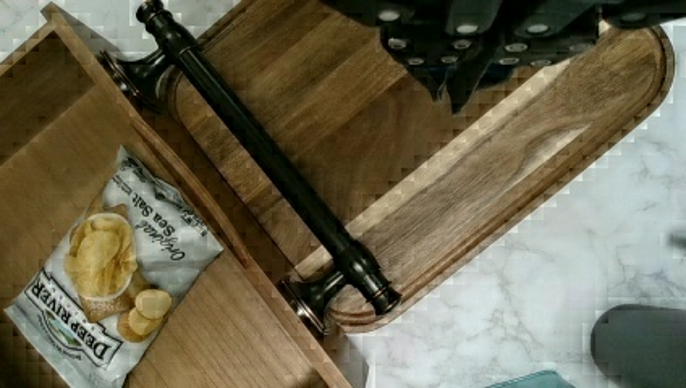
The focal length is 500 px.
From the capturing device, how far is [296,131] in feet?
1.49

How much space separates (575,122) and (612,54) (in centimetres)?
7.0

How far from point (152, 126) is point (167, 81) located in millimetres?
99

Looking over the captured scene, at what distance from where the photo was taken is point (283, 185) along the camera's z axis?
378mm

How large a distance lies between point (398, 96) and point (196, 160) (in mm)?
184

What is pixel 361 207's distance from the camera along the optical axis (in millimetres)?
440

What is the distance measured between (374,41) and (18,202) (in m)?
0.35

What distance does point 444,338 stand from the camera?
434 mm

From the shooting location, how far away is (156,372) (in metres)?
0.42

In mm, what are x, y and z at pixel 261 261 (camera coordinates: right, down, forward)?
(-64, 52, 356)

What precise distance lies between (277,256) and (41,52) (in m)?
0.24

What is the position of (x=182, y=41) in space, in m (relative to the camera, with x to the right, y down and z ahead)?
(-0.132, -0.115, 0.392)

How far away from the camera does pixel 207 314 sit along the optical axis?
16.73 inches

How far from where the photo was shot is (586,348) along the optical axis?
42.4 cm

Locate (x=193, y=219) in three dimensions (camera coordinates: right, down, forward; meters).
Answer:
(-0.122, 0.024, 0.388)

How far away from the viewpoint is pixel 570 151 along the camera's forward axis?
1.421 feet

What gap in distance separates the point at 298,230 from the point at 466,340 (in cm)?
17.4

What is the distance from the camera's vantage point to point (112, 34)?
1.566ft
